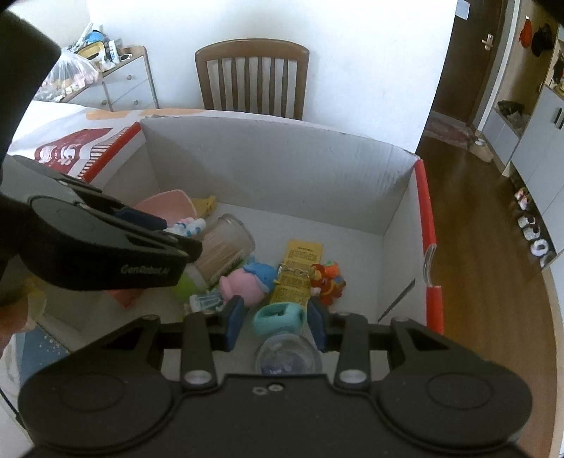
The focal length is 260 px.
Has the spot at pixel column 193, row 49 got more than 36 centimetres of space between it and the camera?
yep
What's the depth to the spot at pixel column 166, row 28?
78.3 centimetres
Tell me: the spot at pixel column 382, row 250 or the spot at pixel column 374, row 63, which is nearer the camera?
the spot at pixel column 382, row 250
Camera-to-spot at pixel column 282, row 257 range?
25.4 centimetres
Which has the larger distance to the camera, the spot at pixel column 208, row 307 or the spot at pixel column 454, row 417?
the spot at pixel column 208, row 307
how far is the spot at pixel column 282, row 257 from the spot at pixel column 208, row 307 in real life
9.6 centimetres
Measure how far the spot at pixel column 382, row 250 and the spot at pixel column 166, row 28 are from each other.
122.2 centimetres
